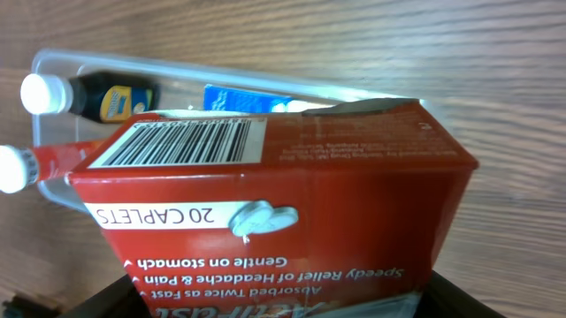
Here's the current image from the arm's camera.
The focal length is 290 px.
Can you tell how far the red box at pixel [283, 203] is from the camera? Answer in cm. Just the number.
5.1

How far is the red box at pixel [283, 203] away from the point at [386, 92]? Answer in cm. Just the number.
22.6

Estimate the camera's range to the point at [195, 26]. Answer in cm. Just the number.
29.6

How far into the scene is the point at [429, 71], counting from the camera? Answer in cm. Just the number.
23.5

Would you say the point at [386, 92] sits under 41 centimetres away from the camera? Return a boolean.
true

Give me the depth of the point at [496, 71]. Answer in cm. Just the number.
22.1

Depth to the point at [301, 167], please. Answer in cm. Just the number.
4.9

